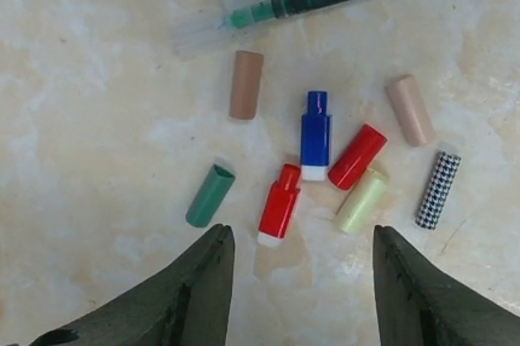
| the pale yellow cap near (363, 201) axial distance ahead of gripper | 6.2 cm. |
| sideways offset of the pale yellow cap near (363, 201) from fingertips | 2.7 cm right. |
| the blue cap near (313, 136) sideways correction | 0.5 cm right. |
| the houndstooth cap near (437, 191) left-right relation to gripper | Right. |
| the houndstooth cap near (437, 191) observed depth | 23.4 cm. |
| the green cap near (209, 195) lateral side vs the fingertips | Left. |
